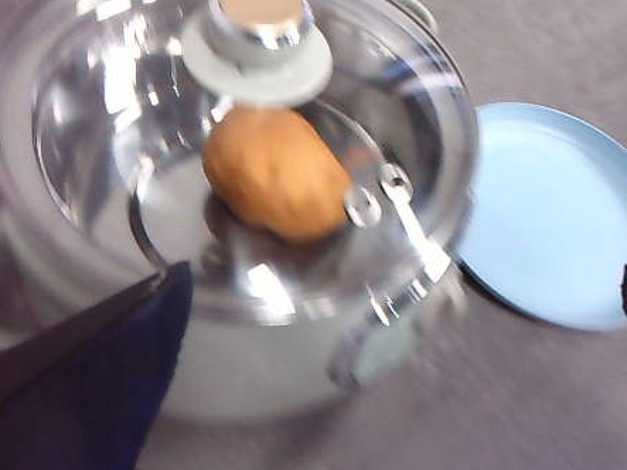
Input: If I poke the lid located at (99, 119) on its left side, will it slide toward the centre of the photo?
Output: yes
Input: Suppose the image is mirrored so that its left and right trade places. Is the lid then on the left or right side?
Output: right
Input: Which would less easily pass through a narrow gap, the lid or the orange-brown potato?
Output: the lid
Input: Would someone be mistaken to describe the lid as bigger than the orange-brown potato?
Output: no
